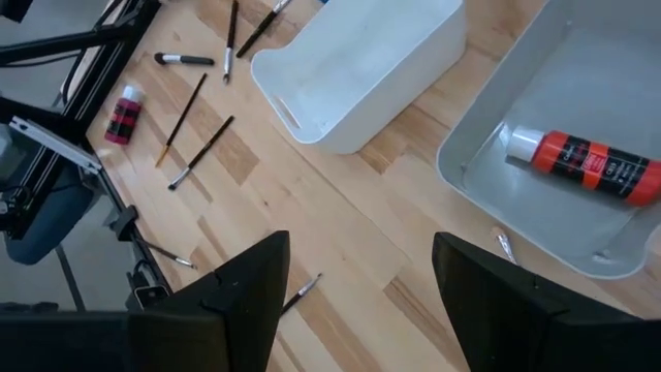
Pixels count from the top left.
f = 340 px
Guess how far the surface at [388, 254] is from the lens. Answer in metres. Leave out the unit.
0.342
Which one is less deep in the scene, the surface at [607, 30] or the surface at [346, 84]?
surface at [607, 30]
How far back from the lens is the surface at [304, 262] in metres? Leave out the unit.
0.386
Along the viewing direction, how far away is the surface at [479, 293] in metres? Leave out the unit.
0.078
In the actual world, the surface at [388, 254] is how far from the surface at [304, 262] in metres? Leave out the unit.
0.102
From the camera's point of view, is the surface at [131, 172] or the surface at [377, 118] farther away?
surface at [131, 172]
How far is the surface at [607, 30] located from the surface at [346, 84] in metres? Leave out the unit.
0.244
